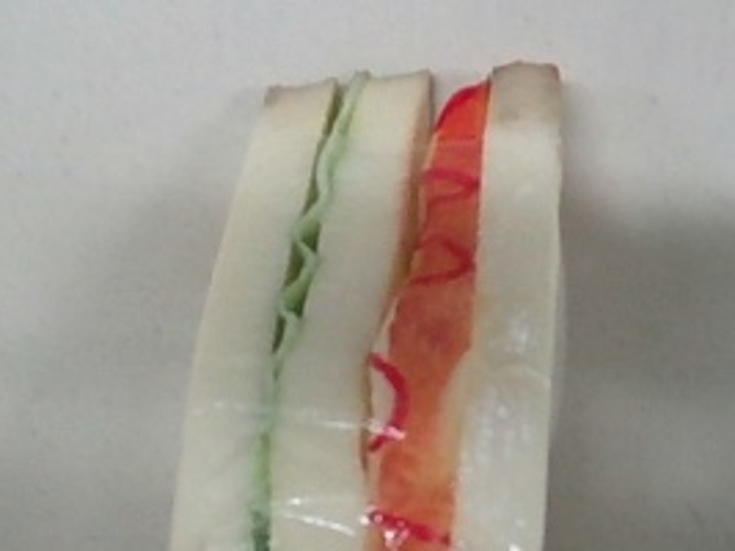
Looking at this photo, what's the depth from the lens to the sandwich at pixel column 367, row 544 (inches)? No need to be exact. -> 5
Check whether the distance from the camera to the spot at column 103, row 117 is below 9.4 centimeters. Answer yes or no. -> no
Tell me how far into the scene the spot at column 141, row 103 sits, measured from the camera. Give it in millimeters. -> 191
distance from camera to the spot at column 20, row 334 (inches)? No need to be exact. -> 8
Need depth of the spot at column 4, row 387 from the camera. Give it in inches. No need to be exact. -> 8
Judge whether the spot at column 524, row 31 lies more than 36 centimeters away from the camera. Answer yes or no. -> no
